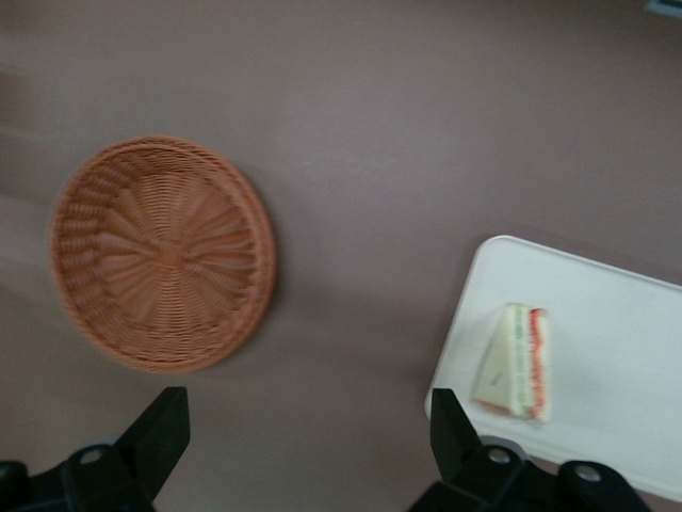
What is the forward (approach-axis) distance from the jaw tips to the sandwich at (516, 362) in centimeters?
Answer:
33.8
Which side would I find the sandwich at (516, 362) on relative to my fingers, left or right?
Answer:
right
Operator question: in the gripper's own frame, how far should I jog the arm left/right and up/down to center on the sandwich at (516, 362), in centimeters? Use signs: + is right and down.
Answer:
[23.2, 13.2]
